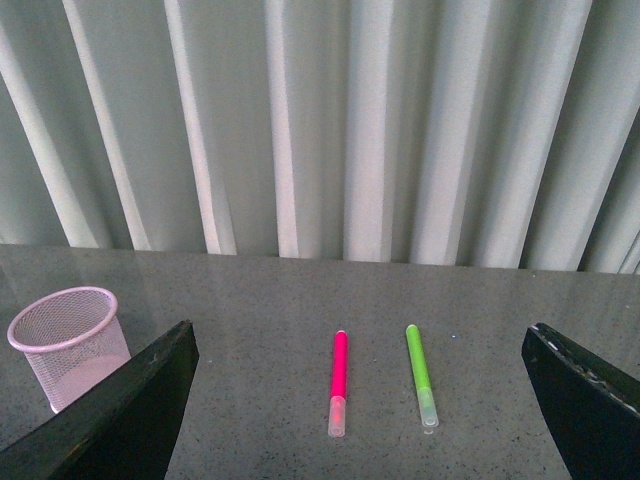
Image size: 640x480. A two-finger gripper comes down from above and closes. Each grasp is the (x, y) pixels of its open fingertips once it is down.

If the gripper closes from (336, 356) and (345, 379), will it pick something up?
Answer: No

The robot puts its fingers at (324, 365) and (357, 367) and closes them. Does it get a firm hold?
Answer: Yes

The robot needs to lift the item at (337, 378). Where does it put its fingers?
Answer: [[324, 366], [356, 368]]

